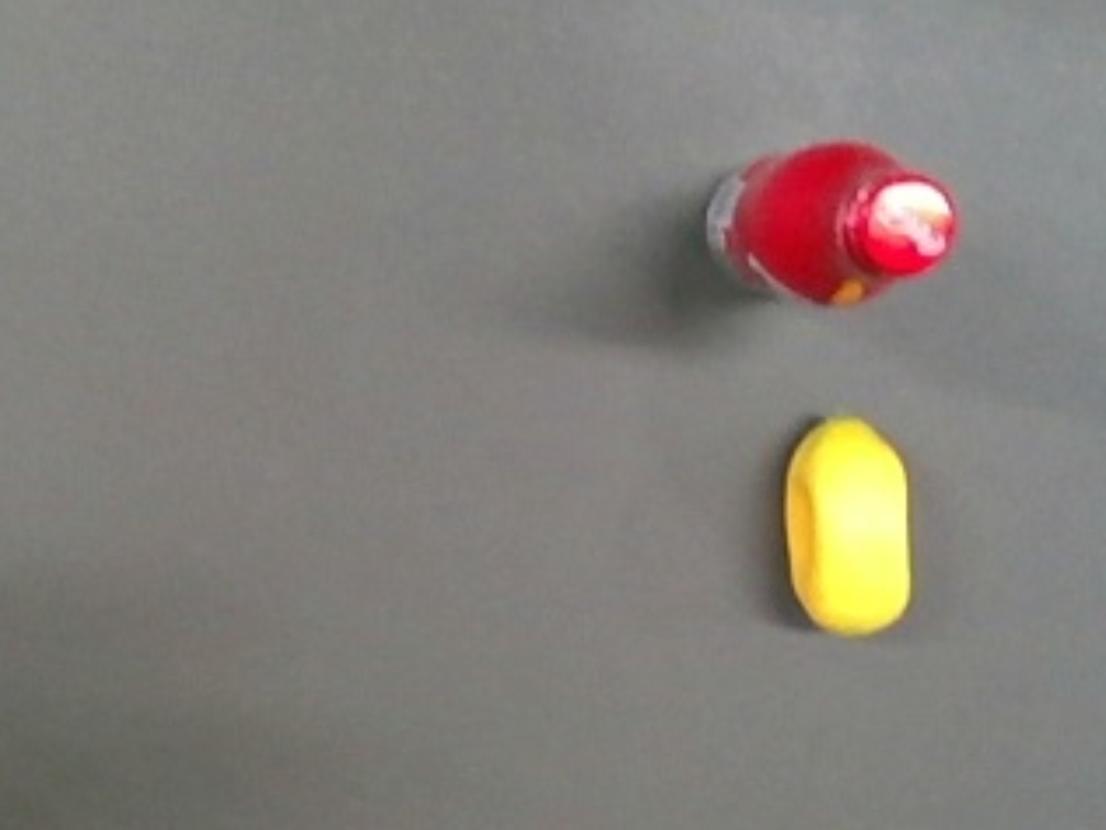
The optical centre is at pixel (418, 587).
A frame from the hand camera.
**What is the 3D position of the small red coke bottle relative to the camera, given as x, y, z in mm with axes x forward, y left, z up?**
377, -117, 103

